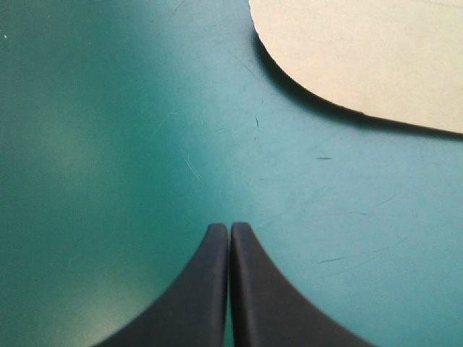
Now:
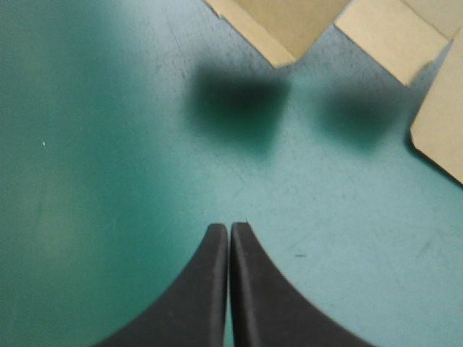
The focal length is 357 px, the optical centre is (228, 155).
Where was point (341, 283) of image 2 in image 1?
[375, 192]
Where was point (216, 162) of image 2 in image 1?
[219, 49]
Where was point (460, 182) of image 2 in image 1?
out of view
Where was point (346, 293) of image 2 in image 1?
[382, 204]
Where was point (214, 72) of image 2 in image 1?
out of view
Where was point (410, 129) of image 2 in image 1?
out of view
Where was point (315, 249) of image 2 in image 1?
[343, 152]
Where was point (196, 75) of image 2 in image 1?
out of view
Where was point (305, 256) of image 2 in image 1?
[331, 161]
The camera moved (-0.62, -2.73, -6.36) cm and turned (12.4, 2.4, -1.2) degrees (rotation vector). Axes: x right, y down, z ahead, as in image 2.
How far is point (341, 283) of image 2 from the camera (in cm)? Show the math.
In image 1: (375, 192)
Lens distortion: small
With the camera's turn undone = (375, 192) rotated by (-12.4, -2.4, 1.2) degrees = (363, 275)
Disparity in x = 363 - 341 = 22 px
Pixels from centre = 363 - 228 = 135 px
Depth = (focal length * move right - pixels from centre * move ahead) / disparity = (357 * (-0.62) - 135 * (-6.36)) / 22 = (-221.34 - (-858.6)) / 22 = 637.26 / 22 = 29.0 cm
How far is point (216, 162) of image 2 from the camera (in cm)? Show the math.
In image 1: (219, 49)
Lens distortion: small
With the camera's turn undone = (219, 49) rotated by (-12.4, -2.4, 1.2) degrees = (206, 129)
Disparity in y = 129 - 162 = -33 px
Pixels from centre = 129 - 155 = -26 px
Depth = (focal length * move down - pixels from centre * move ahead) / disparity = (357 * (-2.73) - (-26) * (-6.36)) / (-33) = (-974.61 - 165.36) / (-33) = -1139.97 / (-33) = 34.5 cm
